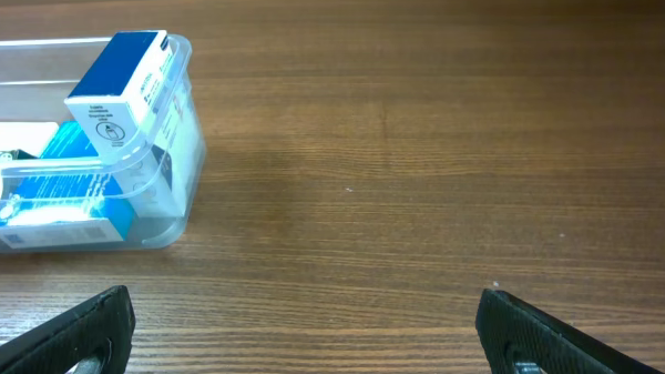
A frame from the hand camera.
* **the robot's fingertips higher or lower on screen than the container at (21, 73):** Lower.
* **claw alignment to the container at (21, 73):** 0.225 m to the left, then 0.027 m up.
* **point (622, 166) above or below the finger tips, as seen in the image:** Above.
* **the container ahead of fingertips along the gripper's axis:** 0.204 m.
